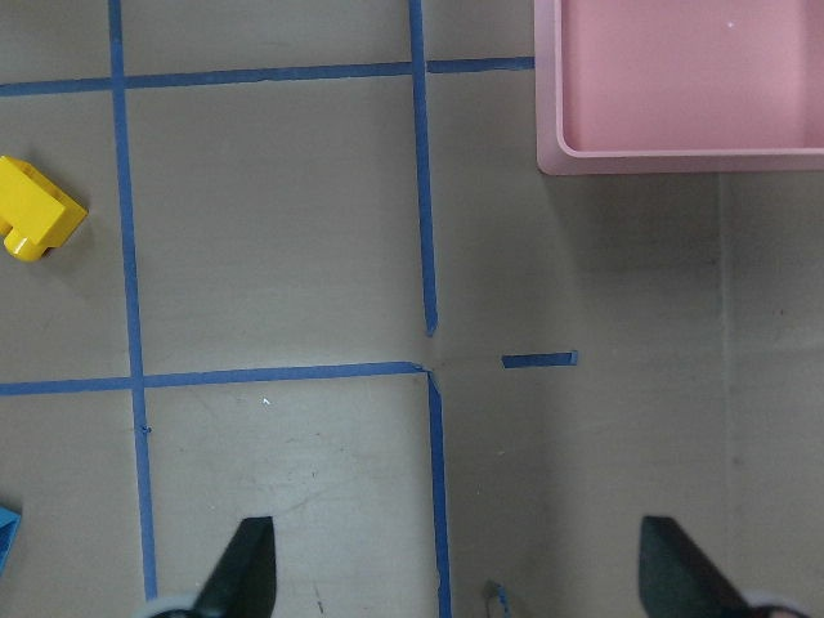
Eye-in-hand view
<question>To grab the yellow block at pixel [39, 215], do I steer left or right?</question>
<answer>left</answer>
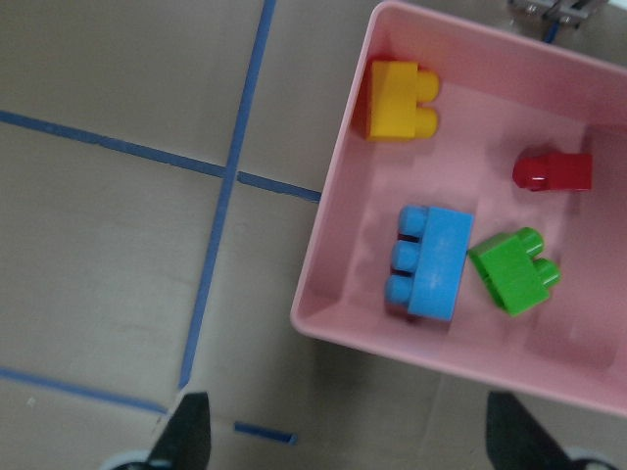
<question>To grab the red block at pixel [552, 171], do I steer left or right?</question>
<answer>right</answer>
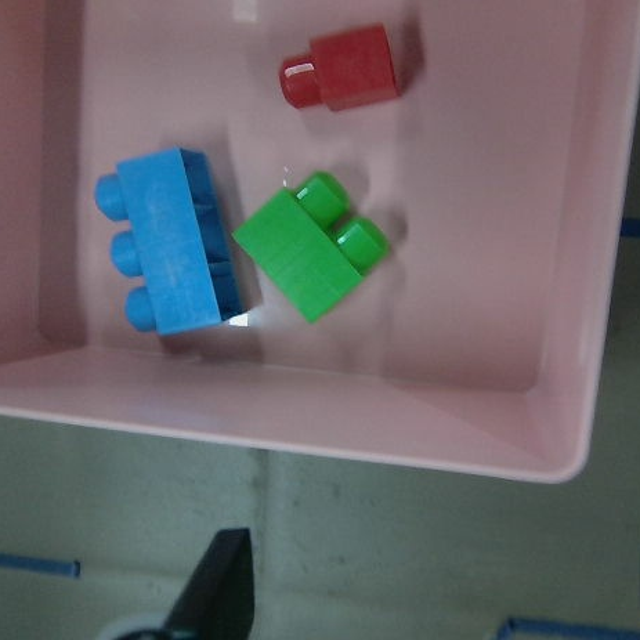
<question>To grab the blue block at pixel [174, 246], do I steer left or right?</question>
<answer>left</answer>
